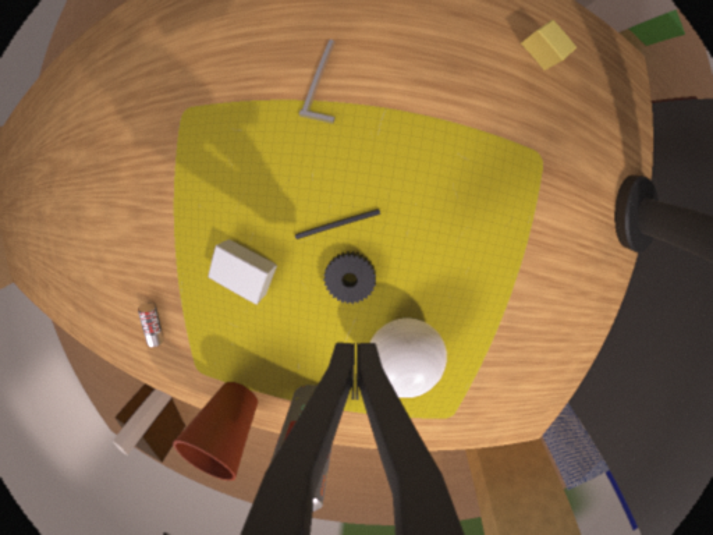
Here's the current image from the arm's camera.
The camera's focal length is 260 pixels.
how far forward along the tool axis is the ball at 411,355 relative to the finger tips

3.6 cm.

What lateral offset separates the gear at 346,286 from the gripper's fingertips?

Left 0.9 cm.

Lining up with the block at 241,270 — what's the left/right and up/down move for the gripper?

Left 9.5 cm; up 1.5 cm.

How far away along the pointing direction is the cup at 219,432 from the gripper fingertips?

2.4 cm.

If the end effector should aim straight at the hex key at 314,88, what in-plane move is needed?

Left 3.3 cm; up 16.0 cm.

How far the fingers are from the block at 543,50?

28.0 cm.

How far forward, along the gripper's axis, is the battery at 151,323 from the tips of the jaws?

9.2 cm.

